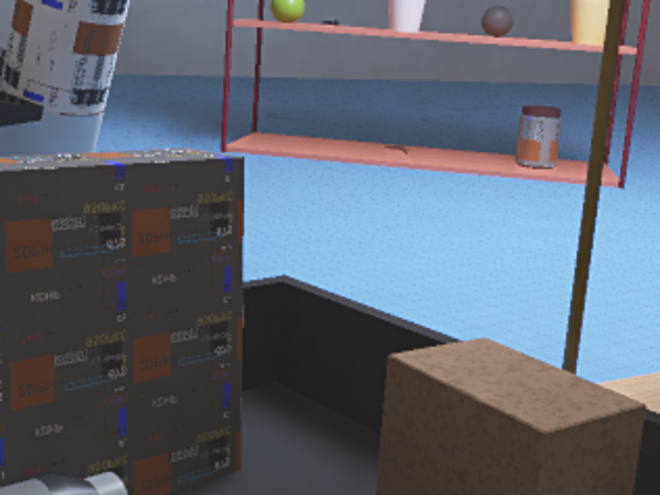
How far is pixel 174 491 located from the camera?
20.39 inches

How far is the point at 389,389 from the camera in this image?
1.508 feet

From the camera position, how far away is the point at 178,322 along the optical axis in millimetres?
495

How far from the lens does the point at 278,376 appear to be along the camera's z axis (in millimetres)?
678

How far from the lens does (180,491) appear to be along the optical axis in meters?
0.518

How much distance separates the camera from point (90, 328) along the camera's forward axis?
1.514 feet
